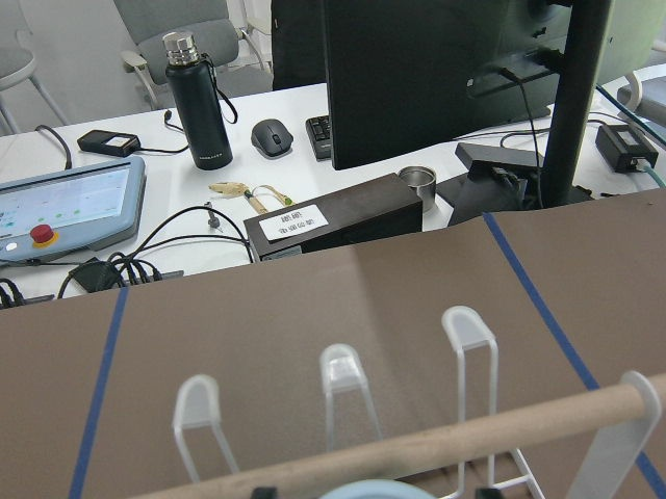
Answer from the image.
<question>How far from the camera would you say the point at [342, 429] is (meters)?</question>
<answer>About 0.37 m from the camera.</answer>
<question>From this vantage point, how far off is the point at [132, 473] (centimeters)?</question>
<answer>That's 36 cm.</answer>
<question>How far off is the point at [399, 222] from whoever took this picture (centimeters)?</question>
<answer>64 cm, roughly.</answer>
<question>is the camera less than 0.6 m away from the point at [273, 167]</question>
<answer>no</answer>
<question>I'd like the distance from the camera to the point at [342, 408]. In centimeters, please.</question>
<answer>Close to 38 cm.</answer>
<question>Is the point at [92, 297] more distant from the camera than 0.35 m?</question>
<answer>yes</answer>
